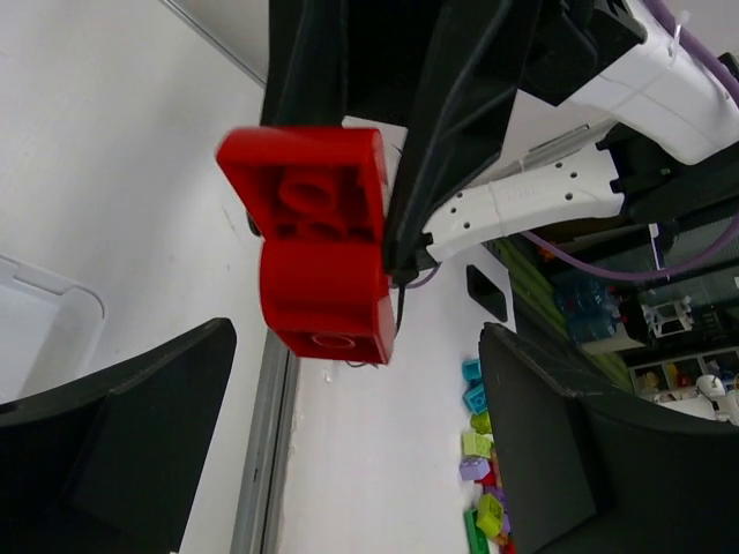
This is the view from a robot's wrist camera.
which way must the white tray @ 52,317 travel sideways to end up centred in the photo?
right
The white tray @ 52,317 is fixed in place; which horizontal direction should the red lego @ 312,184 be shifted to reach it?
left
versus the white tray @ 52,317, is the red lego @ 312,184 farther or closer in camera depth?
closer
